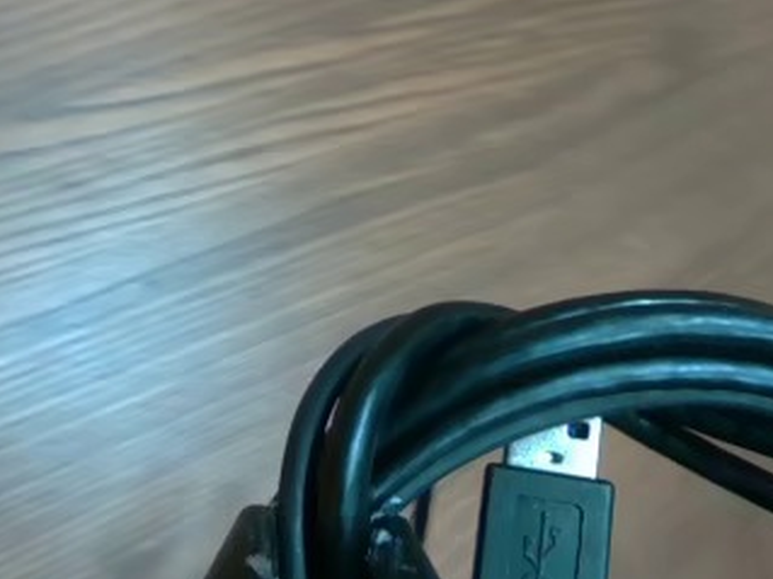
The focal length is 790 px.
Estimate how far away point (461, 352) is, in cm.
9.9
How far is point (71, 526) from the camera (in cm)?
25.9
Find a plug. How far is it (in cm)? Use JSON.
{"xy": [546, 505], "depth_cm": 10.0}
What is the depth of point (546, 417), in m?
0.097
